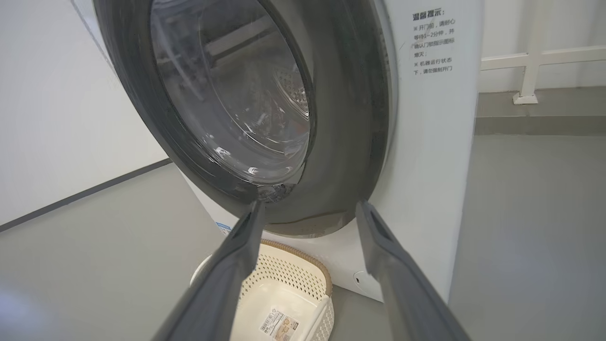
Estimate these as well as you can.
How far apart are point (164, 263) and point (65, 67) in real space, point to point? 133.5 cm
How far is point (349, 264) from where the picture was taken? 39.4 cm
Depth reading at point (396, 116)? 20.9 cm
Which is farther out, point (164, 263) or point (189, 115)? point (164, 263)
